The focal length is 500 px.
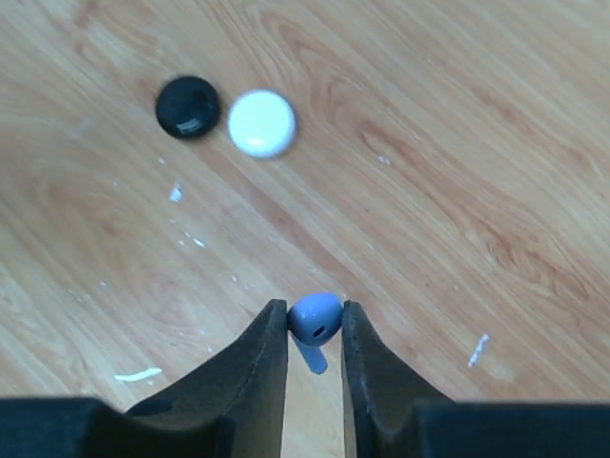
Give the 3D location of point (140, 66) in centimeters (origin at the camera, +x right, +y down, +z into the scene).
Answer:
(-12.9, -12.7, 40.8)

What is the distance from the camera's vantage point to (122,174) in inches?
15.63

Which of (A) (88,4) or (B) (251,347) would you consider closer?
(B) (251,347)

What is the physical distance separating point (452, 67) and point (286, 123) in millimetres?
136

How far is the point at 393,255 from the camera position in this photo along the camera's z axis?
36.9 cm

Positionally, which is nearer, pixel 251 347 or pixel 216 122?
pixel 251 347

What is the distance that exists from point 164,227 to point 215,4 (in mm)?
181

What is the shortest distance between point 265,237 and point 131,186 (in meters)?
0.111

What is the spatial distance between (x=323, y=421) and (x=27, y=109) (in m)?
0.333

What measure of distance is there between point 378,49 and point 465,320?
216 mm

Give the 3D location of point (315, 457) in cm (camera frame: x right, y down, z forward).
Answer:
(0.8, 16.4, 35.4)

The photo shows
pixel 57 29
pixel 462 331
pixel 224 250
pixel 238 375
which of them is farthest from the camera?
pixel 57 29

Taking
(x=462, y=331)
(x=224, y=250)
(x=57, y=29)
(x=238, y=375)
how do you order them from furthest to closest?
(x=57, y=29)
(x=224, y=250)
(x=462, y=331)
(x=238, y=375)

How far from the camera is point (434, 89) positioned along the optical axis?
38.3 cm

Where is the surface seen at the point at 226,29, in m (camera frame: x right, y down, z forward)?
(-0.061, -0.157, 0.405)

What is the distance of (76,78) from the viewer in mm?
412

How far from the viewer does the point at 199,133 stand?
0.381 metres

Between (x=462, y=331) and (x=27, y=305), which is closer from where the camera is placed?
(x=462, y=331)

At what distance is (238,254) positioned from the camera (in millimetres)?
380

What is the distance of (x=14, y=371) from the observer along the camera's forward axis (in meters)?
0.384

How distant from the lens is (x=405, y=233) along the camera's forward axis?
14.57 inches

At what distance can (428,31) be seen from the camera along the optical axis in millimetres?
390

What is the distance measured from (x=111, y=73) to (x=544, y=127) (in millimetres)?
338
